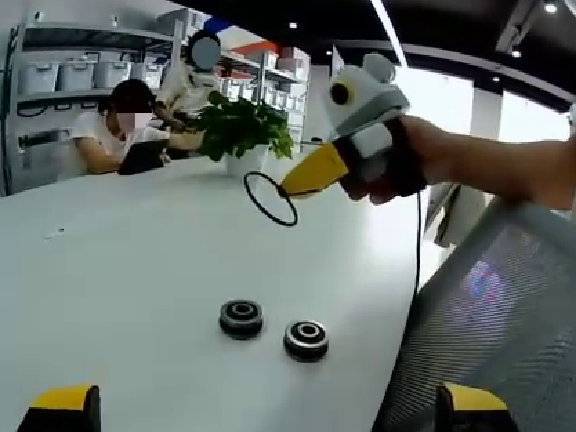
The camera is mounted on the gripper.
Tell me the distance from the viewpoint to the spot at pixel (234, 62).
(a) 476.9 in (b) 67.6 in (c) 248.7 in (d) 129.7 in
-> (d) 129.7 in
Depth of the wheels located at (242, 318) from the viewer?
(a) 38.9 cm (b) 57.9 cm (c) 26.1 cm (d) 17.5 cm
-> (c) 26.1 cm
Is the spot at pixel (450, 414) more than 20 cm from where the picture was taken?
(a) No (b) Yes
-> (a) No
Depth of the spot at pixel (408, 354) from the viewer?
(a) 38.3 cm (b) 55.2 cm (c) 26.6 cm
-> (c) 26.6 cm
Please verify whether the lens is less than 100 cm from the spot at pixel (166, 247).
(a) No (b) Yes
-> (b) Yes
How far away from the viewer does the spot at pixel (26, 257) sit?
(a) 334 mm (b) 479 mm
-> (a) 334 mm
